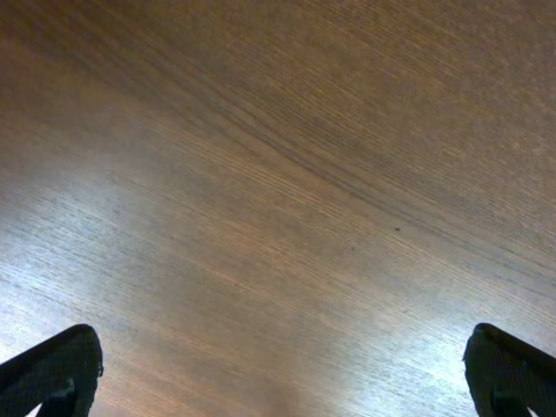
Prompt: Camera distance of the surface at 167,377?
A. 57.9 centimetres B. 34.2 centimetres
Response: B.

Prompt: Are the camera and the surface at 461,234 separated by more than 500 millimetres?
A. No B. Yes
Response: A.

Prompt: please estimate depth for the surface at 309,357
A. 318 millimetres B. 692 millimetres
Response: A.

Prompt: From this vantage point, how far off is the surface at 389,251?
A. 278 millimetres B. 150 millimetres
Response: A.

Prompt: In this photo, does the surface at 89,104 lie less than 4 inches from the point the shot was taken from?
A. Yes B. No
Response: B.

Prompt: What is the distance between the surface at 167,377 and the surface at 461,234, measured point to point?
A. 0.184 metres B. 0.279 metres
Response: B.

